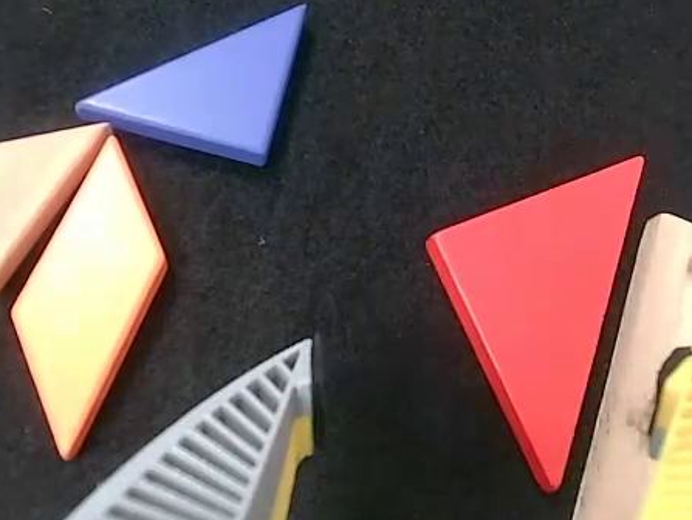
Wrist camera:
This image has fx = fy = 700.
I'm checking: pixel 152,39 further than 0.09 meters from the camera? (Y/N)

Y

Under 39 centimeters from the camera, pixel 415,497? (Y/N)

Y

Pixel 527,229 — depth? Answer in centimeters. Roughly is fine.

18 centimeters

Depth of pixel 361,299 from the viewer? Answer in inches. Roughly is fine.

7 inches

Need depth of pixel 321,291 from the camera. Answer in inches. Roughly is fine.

7 inches

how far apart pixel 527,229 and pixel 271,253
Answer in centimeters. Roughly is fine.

7 centimeters

